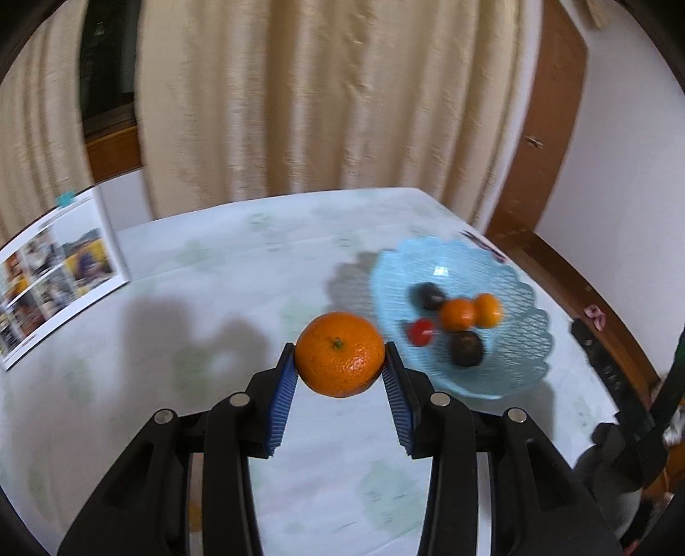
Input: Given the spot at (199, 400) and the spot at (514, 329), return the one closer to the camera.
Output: spot at (199, 400)
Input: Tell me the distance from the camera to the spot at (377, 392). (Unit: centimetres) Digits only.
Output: 22.1
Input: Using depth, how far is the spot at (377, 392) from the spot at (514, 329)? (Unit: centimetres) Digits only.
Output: 18.6
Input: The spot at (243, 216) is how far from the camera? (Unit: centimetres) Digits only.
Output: 39.3
